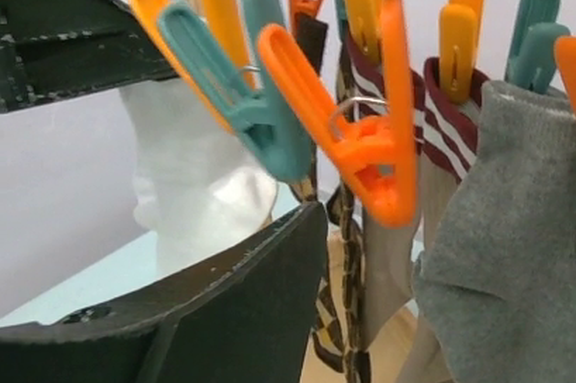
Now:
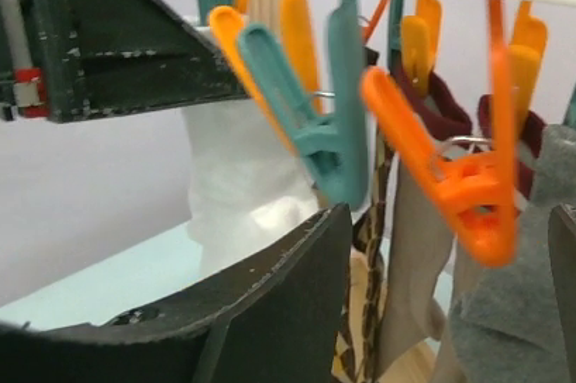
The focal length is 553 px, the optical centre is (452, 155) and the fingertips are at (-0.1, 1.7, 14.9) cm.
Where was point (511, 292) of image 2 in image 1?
[465, 247]
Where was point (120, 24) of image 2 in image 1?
[50, 7]
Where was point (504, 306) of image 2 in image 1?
[460, 261]
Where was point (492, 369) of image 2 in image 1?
[457, 324]
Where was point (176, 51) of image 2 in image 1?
[114, 29]
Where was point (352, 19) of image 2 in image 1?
out of view
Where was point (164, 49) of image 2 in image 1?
[100, 29]
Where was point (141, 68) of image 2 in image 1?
[81, 49]
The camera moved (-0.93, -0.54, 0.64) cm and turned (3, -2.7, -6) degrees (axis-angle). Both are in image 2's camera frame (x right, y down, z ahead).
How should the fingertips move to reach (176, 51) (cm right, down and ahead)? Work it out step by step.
Match in image 1: (114, 29)
Lens distortion: too large to triangulate
Estimated depth: about 23.7 cm
Right of the camera: about -12.0 cm
Down from the camera: about -4.5 cm
Offset = (right, down, depth) - fingertips = (-12.0, -4.5, 23.7) - (-0.1, 1.7, 14.9) = (-11.9, -6.2, 8.8) cm
Between the fingers? no
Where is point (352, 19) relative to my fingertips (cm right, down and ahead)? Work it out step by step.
Match in image 1: out of view, so can't triangulate
Estimated depth: about 16.0 cm
Right of the camera = (x - centre x) * depth / focal length = (352 - 452) * 16.0 / 553 = -2.9 cm
Down from the camera = (y - centre y) * depth / focal length = (19 - 155) * 16.0 / 553 = -3.9 cm
Offset = (right, down, depth) - fingertips = (-2.9, -3.9, 16.0) - (-0.1, 1.7, 14.9) = (-2.8, -5.6, 1.1) cm
Between the fingers? no
